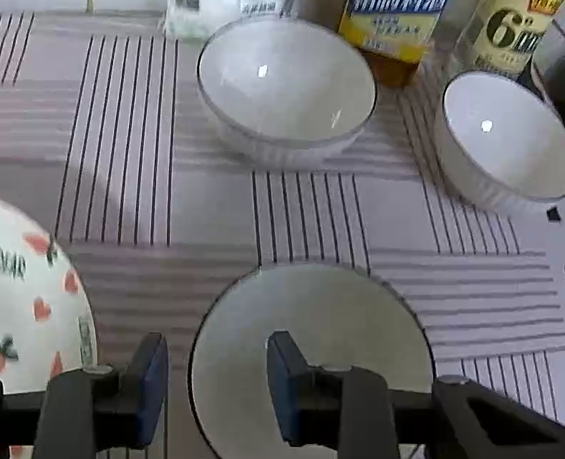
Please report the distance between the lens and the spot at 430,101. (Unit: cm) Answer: 44.3
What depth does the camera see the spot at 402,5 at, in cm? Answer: 37.4
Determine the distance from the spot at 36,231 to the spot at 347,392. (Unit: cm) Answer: 21.6
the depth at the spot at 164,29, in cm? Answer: 42.4
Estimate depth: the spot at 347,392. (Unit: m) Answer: 0.095
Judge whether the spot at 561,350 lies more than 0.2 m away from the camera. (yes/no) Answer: yes
